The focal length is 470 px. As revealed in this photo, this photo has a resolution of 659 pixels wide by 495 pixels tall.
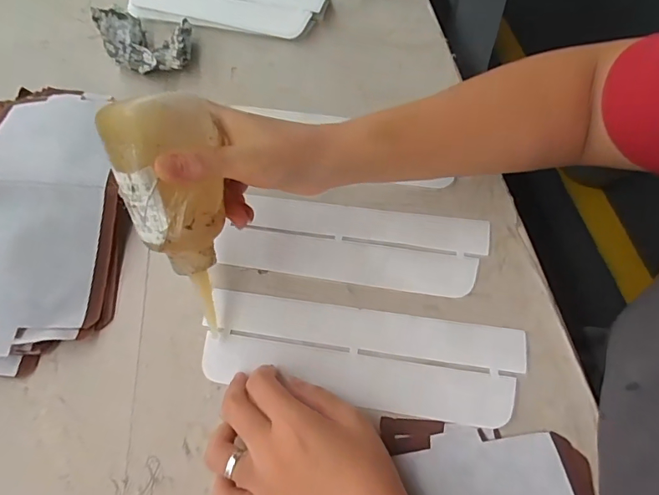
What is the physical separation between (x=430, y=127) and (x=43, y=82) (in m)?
0.432

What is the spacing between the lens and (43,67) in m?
0.516

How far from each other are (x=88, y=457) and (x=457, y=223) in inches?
12.33

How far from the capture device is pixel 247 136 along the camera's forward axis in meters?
0.301

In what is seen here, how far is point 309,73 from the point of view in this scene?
1.581ft

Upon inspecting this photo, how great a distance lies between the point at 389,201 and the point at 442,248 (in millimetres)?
60

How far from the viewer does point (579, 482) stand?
0.278 metres

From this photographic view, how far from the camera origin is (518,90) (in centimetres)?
33.0

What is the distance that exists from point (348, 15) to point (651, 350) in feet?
1.497

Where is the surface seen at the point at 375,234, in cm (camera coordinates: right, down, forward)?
(3.7, -1.0, 37.6)

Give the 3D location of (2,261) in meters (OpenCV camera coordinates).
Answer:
(-0.247, 0.010, 0.353)

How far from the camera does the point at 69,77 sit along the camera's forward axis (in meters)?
0.497

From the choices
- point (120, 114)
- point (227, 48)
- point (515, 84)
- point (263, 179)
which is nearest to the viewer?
point (120, 114)

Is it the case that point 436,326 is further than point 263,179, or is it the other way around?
point 436,326

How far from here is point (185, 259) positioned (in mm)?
306

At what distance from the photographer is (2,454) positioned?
315 mm

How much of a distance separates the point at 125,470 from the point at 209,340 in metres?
0.097

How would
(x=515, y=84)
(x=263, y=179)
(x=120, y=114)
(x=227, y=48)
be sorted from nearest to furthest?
(x=120, y=114) → (x=263, y=179) → (x=515, y=84) → (x=227, y=48)

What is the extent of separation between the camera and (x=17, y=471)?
0.309 meters

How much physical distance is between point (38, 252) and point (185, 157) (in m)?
0.175

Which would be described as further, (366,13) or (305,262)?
(366,13)

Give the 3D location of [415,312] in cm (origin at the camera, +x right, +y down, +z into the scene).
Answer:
(6.3, 4.8, 34.3)

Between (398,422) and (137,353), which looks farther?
(137,353)
